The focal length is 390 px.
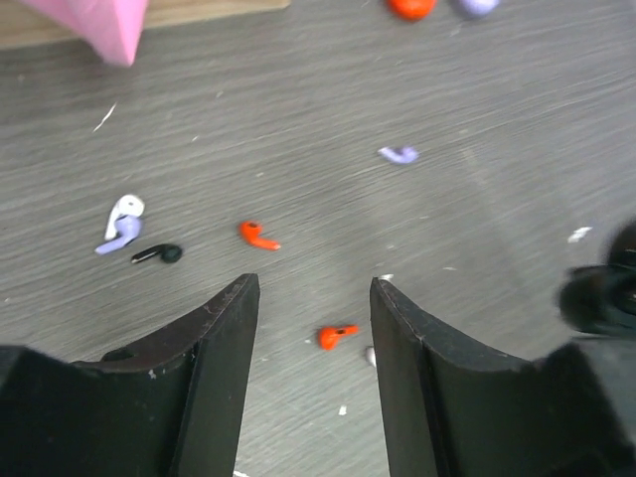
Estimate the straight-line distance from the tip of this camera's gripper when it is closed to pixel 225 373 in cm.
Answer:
6.0

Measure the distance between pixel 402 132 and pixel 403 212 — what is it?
0.245 ft

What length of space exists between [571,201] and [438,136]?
6.75 inches

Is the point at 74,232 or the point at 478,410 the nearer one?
the point at 478,410

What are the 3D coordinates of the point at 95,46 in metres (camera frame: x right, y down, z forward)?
(-0.113, -0.098, 0.196)

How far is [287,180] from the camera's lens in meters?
0.306

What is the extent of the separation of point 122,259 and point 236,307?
183 millimetres

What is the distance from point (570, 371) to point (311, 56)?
345 millimetres

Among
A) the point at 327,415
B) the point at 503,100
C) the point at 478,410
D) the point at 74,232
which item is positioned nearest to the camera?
the point at 478,410

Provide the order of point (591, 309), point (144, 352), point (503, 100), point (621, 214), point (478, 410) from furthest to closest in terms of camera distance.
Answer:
point (621, 214)
point (503, 100)
point (591, 309)
point (144, 352)
point (478, 410)

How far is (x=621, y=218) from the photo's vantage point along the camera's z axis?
0.431m

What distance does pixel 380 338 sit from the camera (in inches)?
4.83

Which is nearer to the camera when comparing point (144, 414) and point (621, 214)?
point (144, 414)

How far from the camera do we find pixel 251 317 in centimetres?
13.5

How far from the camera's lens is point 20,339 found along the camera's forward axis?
23.1 centimetres

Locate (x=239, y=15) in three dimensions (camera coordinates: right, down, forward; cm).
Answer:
(-6.5, -18.5, 31.8)

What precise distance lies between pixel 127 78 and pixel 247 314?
0.784 feet

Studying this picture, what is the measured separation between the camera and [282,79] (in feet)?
1.054

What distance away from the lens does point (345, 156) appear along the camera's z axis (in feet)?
1.075

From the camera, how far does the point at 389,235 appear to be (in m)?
0.328

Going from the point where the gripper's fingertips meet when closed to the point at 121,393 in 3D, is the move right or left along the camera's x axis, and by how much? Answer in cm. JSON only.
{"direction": "left", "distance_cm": 2.2}

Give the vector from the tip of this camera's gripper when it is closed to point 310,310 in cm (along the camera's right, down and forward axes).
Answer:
(-0.4, 3.6, 14.4)

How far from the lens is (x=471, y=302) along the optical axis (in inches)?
13.50

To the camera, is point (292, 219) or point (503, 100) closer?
point (292, 219)

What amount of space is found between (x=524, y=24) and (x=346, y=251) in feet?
1.153

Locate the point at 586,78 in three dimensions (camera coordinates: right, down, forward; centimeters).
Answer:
(31.7, -19.2, 45.5)

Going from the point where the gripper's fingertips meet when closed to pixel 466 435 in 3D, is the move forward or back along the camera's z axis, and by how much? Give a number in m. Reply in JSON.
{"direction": "back", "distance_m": 0.090}
